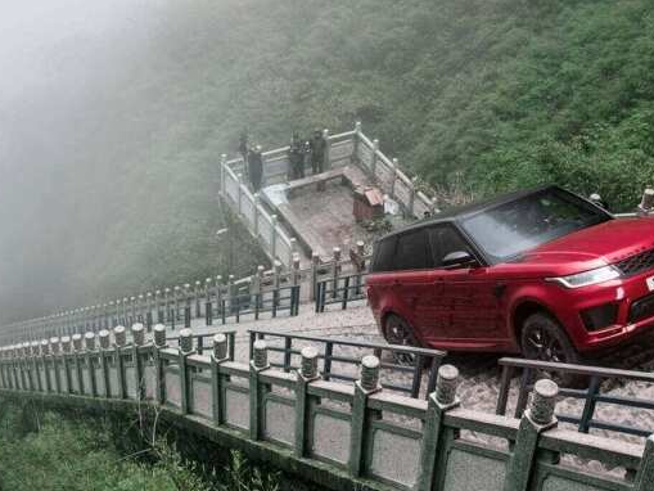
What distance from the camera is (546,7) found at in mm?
26709

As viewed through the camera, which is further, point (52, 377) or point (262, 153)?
point (262, 153)

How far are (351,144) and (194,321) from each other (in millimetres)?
8553

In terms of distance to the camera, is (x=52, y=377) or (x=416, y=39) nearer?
(x=52, y=377)

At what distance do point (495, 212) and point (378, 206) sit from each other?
13714 millimetres

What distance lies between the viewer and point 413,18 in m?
32.1

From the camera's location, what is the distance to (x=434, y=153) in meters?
23.7

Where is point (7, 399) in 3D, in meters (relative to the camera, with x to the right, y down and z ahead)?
(-8.44, 4.06, 18.92)

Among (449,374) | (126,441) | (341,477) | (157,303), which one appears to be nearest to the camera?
(449,374)

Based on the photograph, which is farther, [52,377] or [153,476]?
[52,377]

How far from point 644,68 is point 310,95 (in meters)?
16.7

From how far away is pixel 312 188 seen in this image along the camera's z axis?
963 inches

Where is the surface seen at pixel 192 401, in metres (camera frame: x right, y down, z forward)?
(-1.93, 2.24, 10.13)

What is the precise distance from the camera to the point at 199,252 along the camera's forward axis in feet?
85.3

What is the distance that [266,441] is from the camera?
28.2ft

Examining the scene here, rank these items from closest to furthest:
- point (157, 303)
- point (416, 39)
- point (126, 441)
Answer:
1. point (126, 441)
2. point (157, 303)
3. point (416, 39)

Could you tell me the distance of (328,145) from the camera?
24.6 metres

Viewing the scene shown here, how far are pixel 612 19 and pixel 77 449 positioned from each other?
65.5ft

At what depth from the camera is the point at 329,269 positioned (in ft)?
56.3

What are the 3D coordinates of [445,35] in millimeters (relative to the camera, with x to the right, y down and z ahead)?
(5220, -9261, 30562)

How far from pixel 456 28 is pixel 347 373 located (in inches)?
928

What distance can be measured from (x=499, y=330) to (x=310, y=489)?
276 centimetres

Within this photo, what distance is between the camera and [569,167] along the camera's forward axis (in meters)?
14.9
